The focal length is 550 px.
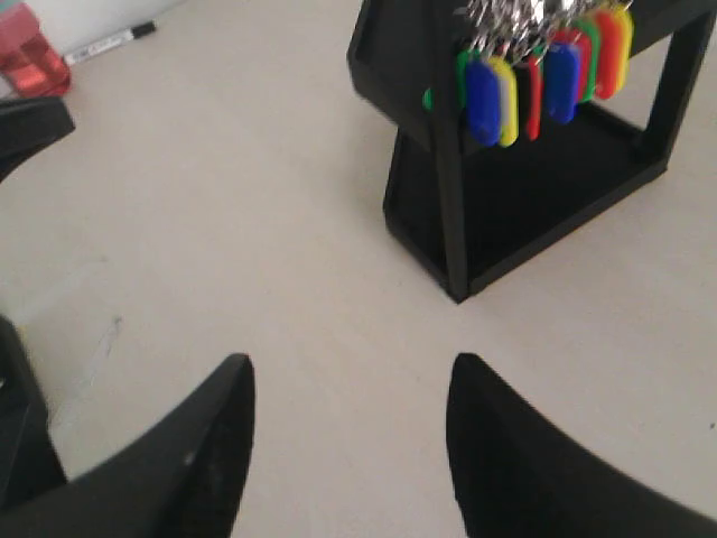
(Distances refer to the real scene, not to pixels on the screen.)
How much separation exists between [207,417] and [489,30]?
0.225 meters

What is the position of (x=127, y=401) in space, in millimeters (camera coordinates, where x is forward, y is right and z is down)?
(435, -179, 122)

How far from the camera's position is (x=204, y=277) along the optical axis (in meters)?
0.498

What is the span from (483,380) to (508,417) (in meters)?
0.014

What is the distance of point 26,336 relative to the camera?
494mm

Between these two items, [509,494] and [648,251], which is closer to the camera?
[509,494]

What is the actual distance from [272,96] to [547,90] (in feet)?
1.391

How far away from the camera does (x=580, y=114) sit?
20.29 inches

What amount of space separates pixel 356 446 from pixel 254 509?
78mm

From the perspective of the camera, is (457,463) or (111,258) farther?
(111,258)

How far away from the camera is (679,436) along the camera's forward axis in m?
0.345

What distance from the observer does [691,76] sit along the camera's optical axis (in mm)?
398

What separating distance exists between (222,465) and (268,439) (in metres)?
0.325

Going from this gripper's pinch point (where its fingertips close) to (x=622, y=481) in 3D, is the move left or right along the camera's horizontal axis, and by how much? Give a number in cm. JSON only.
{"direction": "right", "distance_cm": 3.5}

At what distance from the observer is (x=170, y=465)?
0.074m

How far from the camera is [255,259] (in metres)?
0.500

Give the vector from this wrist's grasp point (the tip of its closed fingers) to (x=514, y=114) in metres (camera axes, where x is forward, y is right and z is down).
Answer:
(0.149, 0.077, -0.095)

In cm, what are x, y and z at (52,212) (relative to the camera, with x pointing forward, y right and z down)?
(59.3, -32.4, -3.6)

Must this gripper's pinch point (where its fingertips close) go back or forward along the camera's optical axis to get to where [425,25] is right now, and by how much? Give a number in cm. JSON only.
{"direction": "forward", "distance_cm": 13.4}

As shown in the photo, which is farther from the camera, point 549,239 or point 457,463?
point 549,239

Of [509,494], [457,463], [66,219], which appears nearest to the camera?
[509,494]

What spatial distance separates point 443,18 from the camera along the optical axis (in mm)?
248

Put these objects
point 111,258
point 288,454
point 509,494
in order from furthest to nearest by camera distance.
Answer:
point 111,258 > point 288,454 > point 509,494

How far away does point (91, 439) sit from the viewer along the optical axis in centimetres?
42.0

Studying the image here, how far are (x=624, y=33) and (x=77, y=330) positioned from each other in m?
0.467

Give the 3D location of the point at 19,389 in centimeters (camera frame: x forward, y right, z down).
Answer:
(43.5, -26.3, 11.2)

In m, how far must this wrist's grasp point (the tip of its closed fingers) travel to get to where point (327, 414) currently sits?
0.292
